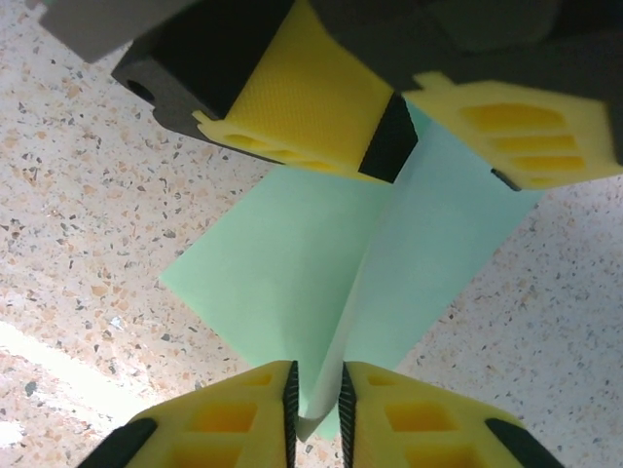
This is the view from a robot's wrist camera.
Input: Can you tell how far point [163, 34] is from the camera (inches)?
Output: The estimated depth of point [163, 34] from the camera is 2.5in.
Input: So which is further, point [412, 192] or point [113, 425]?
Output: Checking point [412, 192] against point [113, 425], the farther from the camera turns out to be point [412, 192].
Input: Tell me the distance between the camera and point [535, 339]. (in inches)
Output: The distance from the camera to point [535, 339] comes out to 7.1in.
